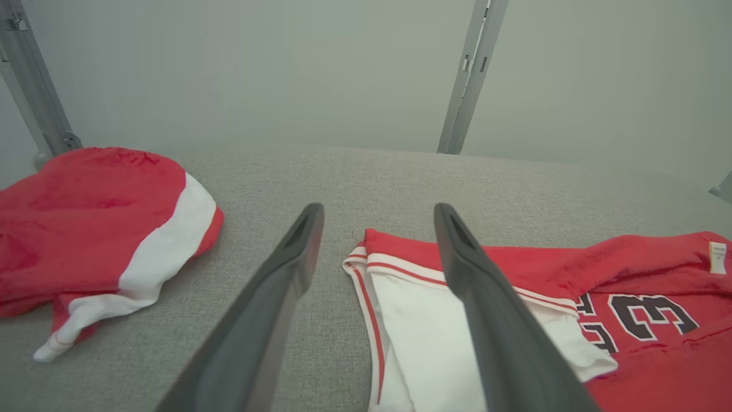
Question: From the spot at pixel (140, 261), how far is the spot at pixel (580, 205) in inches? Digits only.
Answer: 18.9

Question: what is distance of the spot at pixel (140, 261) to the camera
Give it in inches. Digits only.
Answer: 7.4

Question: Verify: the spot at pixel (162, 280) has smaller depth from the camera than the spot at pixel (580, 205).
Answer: yes

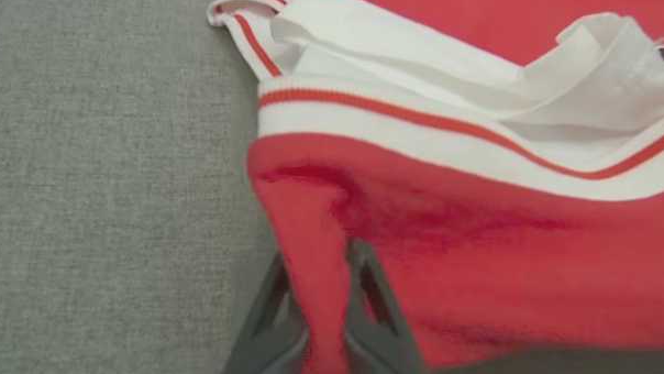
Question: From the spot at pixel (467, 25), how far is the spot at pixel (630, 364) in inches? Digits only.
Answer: 5.6

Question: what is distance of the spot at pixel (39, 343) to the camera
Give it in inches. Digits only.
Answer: 4.6

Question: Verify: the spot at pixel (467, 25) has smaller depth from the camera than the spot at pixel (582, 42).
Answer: no

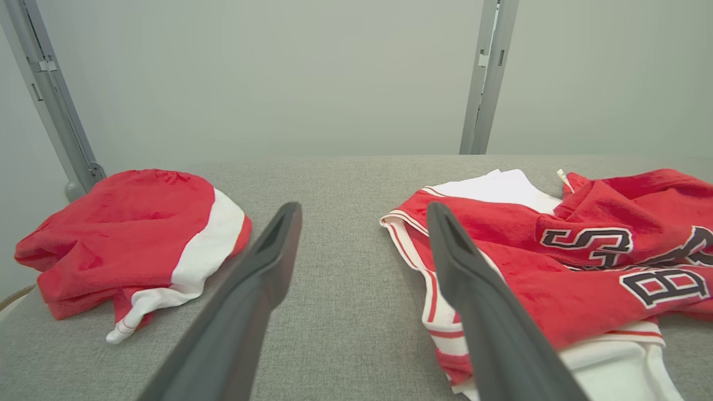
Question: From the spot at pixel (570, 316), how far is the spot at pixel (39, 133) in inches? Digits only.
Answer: 35.6

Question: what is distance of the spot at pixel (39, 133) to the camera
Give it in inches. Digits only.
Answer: 23.6

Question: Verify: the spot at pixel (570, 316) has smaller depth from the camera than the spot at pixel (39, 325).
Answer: yes

